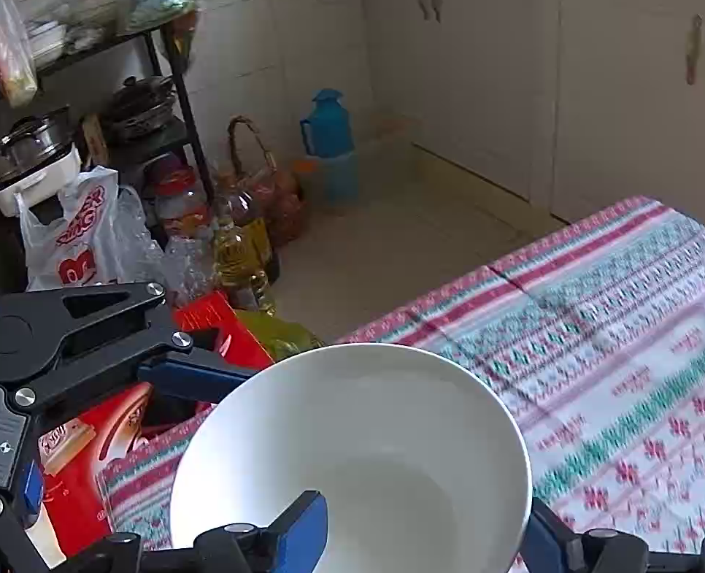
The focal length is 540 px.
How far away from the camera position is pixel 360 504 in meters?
0.16

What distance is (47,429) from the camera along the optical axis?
0.15 meters

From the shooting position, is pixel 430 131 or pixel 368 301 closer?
pixel 368 301

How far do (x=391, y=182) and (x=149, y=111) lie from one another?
32.05 inches

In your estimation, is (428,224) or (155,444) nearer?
(155,444)

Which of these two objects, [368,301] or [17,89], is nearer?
[17,89]

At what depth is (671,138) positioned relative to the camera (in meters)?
0.94

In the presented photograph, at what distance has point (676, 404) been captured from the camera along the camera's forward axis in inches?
12.49

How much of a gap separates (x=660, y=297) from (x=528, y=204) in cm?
106.8

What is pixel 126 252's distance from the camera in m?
1.18

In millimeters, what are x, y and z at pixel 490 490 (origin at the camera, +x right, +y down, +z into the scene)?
(38, 57, 142)

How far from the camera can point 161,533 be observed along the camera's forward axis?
30.8cm

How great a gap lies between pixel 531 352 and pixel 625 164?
89.3 centimetres

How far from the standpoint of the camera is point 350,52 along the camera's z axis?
1757 mm

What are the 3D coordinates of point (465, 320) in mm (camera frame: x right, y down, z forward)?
(88, 26, 420)

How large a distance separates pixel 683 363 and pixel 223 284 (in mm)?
1081

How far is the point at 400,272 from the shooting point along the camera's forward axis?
1.44 metres

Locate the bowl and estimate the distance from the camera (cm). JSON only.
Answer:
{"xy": [367, 463], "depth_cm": 17.0}
